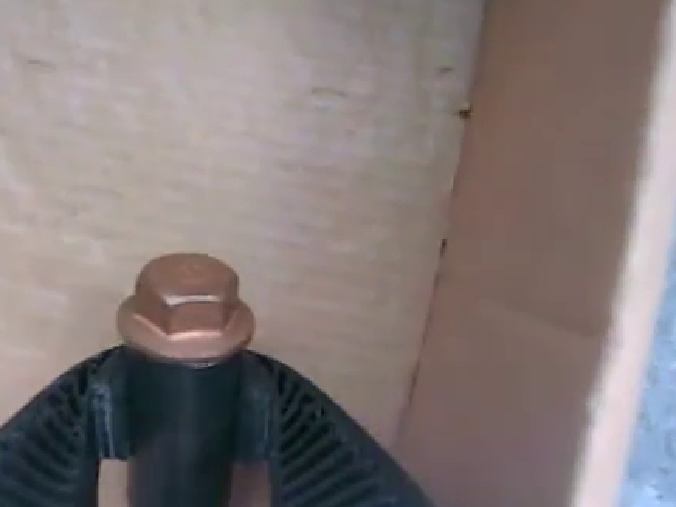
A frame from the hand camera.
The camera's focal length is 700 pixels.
Prompt: Width across the copper bolt @ (186, 317), please. In centimetres, please.
Response: 2.0 centimetres

Prompt: Depth reading at the brown cardboard box @ (45, 76)?
(a) 14.3 centimetres
(b) 6.8 centimetres
Response: (a)

Prompt: What's the range from the camera to the copper bolt @ (186, 317)?
(a) 21.1 centimetres
(b) 10.7 centimetres
Response: (b)

Prompt: How far is the brown cardboard box @ (45, 76) away from the copper bolt @ (186, 317)?
(a) 6.5 centimetres
(b) 4.2 centimetres
(c) 10.3 centimetres
Response: (a)

